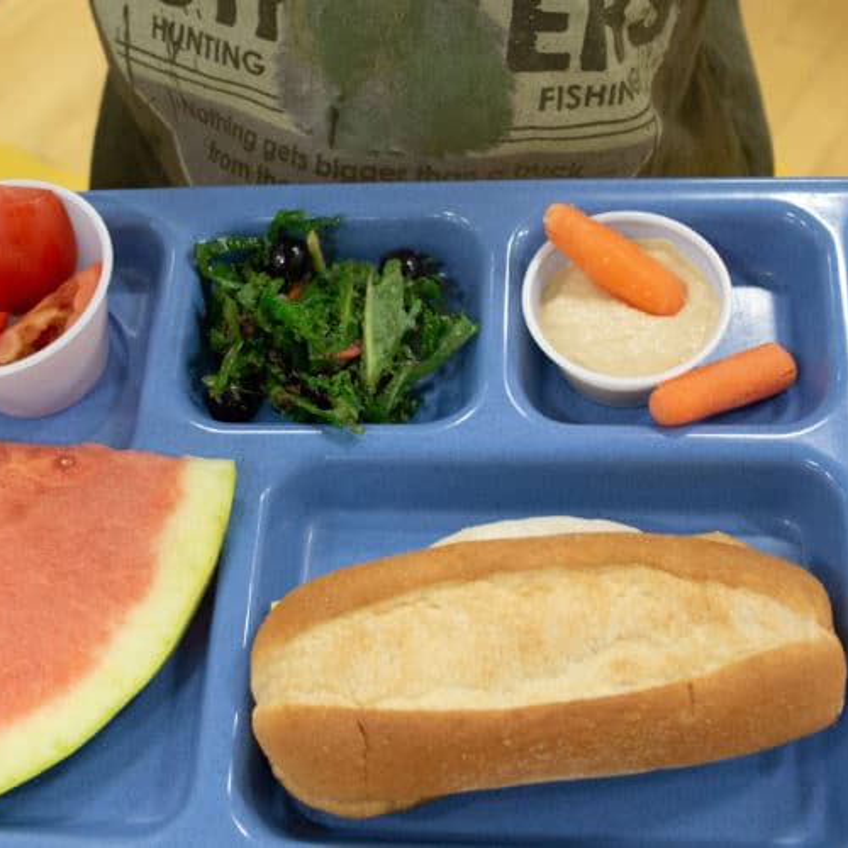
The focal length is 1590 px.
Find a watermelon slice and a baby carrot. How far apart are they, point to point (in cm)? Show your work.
Watermelon slice: at (7, 616), depth ≈ 44.2 cm
Baby carrot: at (723, 385), depth ≈ 46.1 cm
Difference in the image plane ≈ 21.2 cm
Depth difference = 46.1 − 44.2 = 1.9 cm
Distance = √(difference in the image plane² + depth difference²) = √(21.2² + 1.9²) = 21.3 cm
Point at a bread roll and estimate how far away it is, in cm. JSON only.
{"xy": [536, 667], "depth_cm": 40.9}
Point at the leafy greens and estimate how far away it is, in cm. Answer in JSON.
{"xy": [319, 328], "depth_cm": 47.9}
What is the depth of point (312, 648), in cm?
41.5
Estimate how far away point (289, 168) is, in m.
0.511
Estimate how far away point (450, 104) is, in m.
0.473
